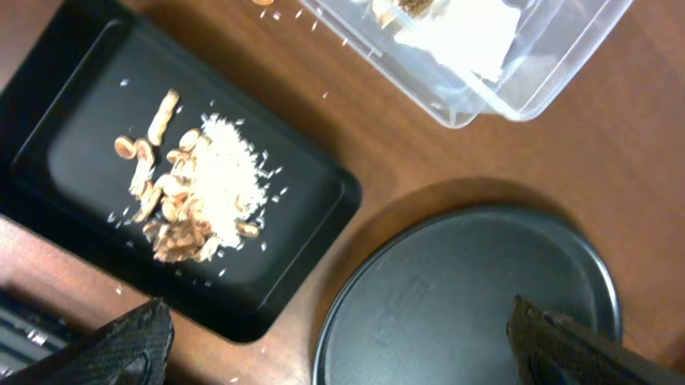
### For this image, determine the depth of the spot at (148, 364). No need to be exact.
Approx. 84 mm

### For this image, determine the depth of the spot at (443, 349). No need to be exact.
Approx. 390 mm

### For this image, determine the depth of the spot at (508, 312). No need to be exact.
Approx. 396 mm

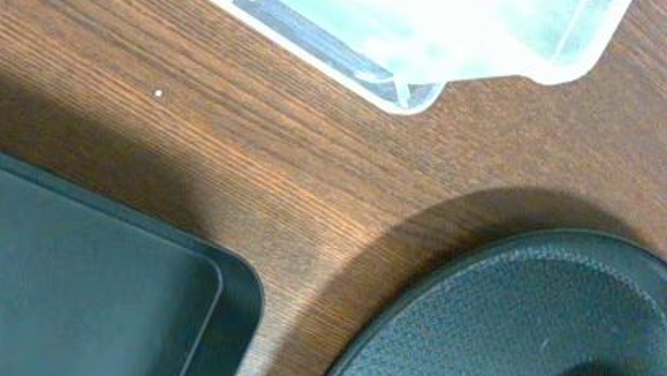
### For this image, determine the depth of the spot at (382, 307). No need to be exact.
Approx. 303 mm

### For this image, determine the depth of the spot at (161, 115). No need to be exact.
Approx. 246 mm

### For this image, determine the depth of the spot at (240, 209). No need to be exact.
Approx. 265 mm

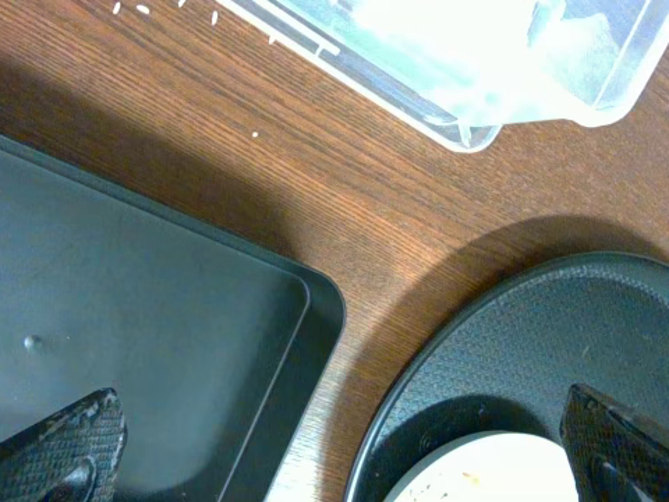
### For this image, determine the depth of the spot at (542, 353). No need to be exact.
Approx. 318 mm

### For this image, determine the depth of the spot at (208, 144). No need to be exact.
Approx. 244 mm

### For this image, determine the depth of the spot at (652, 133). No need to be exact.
Approx. 329 mm

